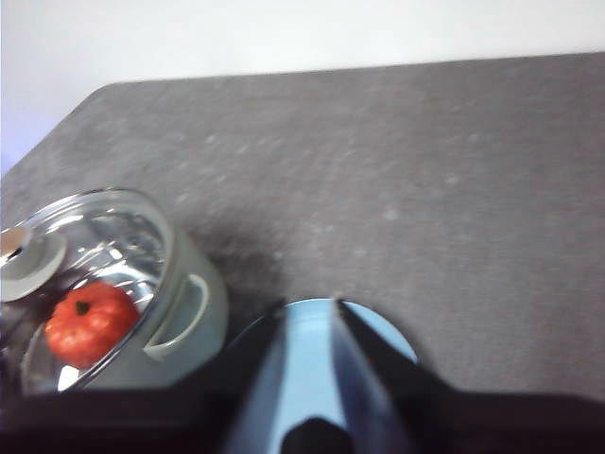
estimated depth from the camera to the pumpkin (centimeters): 38.1
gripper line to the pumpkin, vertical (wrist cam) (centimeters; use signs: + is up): -14.6
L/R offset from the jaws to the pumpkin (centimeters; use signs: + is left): 19.5
